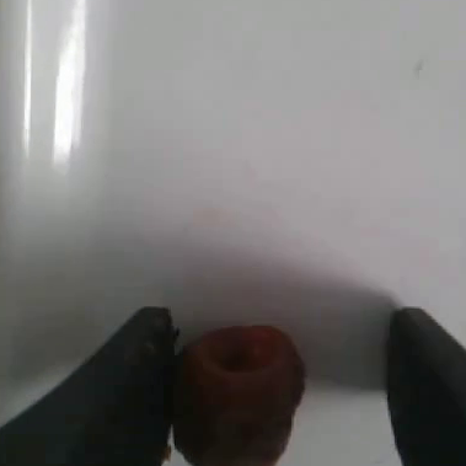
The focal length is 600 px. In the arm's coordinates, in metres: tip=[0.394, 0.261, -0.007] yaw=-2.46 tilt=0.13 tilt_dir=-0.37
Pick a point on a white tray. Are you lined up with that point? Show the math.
White tray: at (290, 121)
Going straight down, the gripper lands at: (287, 354)
Error right in the image ≈ -0.001 m
Error up in the image ≈ 0.046 m
Image right, in the arm's axes = (cos(yaw), sin(yaw)) = (cos(-2.46), sin(-2.46)) = (-0.777, -0.630)
Image up, in the arm's axes = (-sin(yaw), cos(yaw)) = (0.630, -0.777)
Move = error right · image right + error up · image up = -0.001 · (-0.777, -0.630) + 0.046 · (0.630, -0.777) = (0.030, -0.035) m
New position = tip + move = (0.394, 0.261) + (0.030, -0.035) = (0.424, 0.226) m
Distance to move = √(0.030² + (-0.035)²) = 0.046 m
Lined up (within 0.02 m)? 0.046 ≥ 0.02, so no
